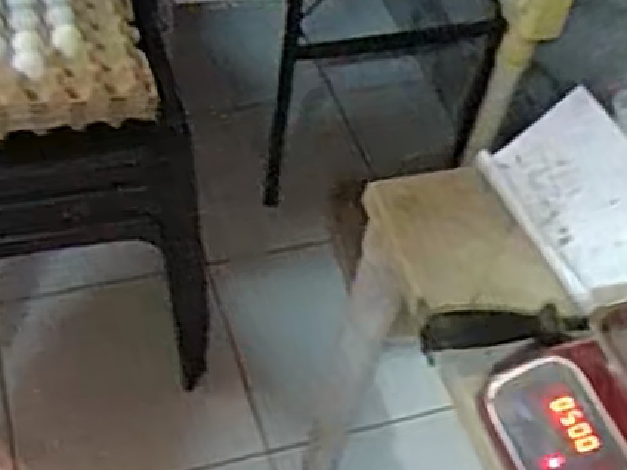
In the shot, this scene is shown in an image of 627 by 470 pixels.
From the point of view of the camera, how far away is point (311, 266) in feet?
5.595

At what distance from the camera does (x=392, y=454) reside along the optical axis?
157.2 cm

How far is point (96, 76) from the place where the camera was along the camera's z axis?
1192mm

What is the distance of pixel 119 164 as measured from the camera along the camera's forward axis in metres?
1.210

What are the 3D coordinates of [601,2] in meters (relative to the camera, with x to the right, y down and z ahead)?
(0.446, -0.362, 1.517)

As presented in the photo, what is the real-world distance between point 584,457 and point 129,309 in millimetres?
1011

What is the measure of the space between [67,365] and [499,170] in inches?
34.48

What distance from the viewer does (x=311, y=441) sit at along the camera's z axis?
1.540 metres

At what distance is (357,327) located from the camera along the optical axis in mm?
1615

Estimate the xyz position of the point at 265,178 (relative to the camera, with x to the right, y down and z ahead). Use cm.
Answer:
(-9.4, -11.1, 188.5)

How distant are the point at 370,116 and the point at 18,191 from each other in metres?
1.003

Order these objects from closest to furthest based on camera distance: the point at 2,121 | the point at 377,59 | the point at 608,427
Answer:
the point at 608,427, the point at 2,121, the point at 377,59

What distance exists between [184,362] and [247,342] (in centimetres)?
11.2

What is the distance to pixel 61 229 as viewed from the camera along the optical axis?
1295mm

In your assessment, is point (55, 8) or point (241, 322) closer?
point (55, 8)

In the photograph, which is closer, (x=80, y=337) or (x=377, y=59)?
(x=80, y=337)

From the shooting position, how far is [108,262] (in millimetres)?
1667

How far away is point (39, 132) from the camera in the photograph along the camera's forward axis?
1.175 meters

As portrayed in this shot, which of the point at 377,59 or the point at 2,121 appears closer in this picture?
the point at 2,121

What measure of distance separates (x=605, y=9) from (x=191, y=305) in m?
0.826

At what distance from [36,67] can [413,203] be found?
51.4 cm

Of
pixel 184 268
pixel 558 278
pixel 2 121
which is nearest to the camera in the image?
pixel 558 278

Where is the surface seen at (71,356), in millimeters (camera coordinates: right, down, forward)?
(-402, 203, 1592)
